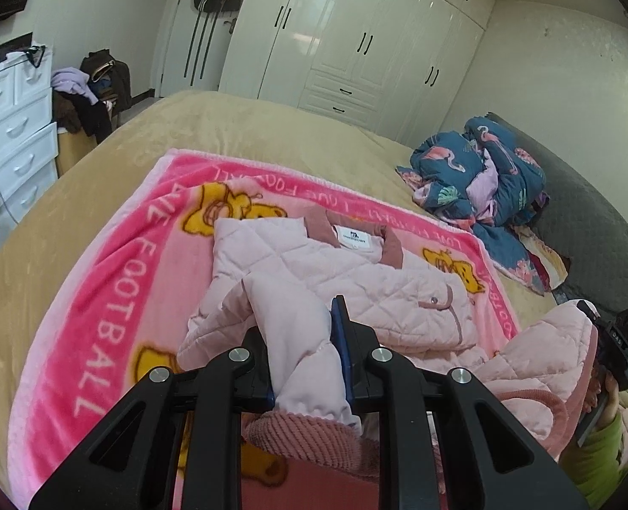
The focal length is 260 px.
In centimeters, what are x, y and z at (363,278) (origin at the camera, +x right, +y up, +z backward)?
(7.9, -3.8, -41.5)

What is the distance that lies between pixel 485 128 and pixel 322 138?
0.92 m

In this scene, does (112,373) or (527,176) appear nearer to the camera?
(112,373)

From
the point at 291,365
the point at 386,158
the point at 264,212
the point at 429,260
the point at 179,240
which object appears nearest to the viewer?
the point at 291,365

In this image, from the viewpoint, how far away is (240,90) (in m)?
2.07

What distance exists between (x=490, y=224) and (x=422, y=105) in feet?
6.74

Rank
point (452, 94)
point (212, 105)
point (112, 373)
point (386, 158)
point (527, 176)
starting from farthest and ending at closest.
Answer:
point (452, 94) > point (386, 158) > point (212, 105) > point (527, 176) > point (112, 373)

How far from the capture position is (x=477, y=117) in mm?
1223

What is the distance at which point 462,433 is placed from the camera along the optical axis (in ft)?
0.16

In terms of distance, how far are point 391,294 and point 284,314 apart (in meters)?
0.36

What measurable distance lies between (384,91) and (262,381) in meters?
2.82

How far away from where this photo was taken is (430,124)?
249.0 cm

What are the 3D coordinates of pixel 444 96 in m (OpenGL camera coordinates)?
(1.461, 1.731, -2.238)

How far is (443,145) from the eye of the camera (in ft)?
3.49

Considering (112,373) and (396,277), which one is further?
(396,277)

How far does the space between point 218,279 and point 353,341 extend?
0.968 ft

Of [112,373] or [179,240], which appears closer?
[112,373]

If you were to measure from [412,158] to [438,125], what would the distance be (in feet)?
5.34

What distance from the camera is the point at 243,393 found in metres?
0.07

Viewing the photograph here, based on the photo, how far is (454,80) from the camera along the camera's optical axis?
2.09m

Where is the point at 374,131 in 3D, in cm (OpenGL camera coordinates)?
(66.2, 132.0, -253.8)

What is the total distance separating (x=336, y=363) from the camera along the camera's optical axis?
80 mm

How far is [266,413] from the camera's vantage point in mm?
69
